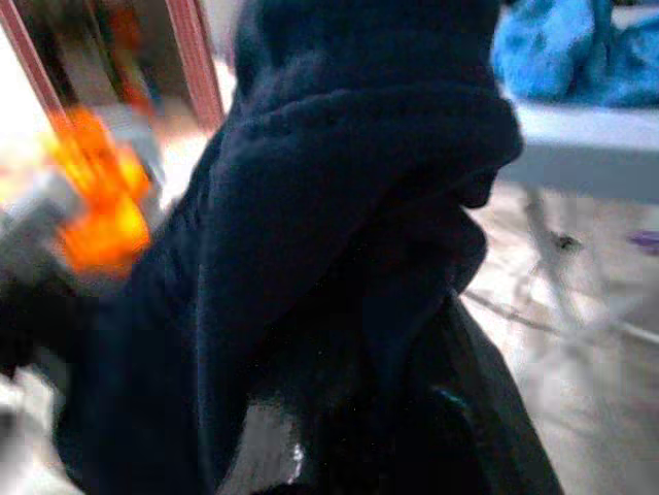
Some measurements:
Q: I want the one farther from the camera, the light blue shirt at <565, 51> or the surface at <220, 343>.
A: light blue shirt at <565, 51>
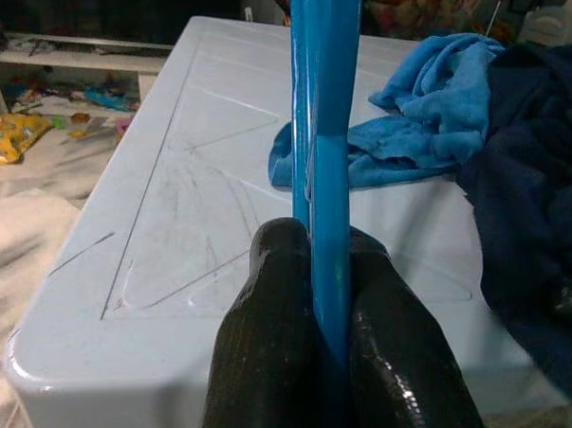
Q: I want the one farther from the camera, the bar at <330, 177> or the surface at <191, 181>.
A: surface at <191, 181>
